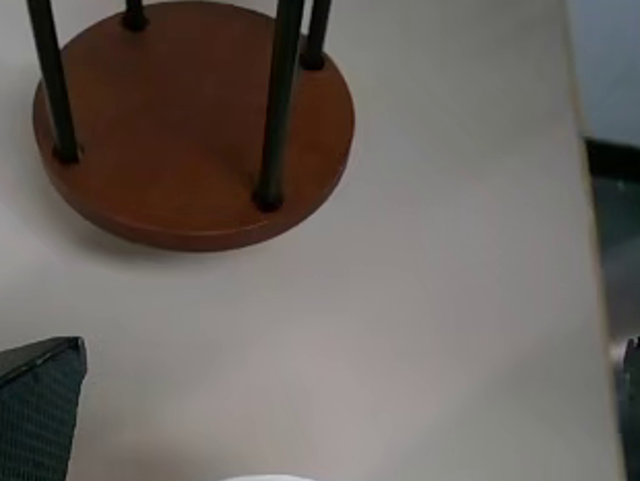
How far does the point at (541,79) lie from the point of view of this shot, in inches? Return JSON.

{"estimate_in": 14.9}

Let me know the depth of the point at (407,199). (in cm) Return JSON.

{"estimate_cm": 32.8}

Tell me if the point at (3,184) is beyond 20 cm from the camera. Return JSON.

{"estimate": true}

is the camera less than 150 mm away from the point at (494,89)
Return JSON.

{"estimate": false}

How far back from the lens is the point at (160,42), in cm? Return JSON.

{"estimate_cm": 29.5}

